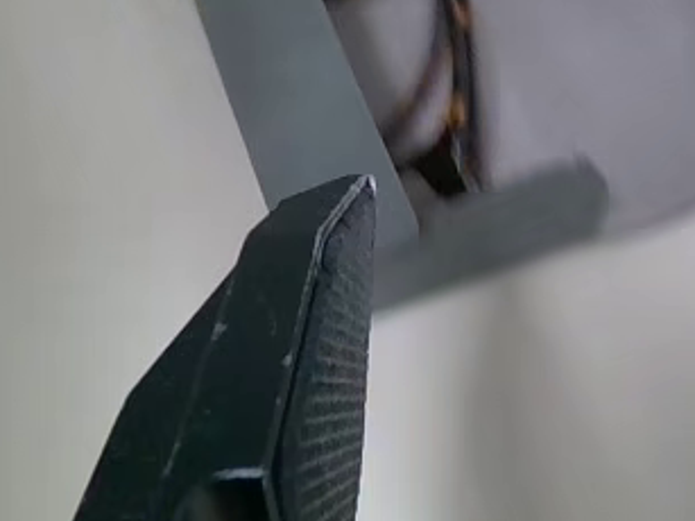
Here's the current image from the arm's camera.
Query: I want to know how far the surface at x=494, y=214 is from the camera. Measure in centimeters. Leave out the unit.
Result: 14.2
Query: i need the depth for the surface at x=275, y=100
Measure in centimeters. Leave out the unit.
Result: 16.1
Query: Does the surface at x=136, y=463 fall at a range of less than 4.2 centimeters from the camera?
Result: no
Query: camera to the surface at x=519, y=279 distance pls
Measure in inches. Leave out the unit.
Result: 6.5
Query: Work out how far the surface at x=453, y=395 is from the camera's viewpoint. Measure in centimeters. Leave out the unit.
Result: 15.5
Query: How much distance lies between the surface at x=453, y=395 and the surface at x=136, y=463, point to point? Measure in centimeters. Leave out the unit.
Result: 9.6
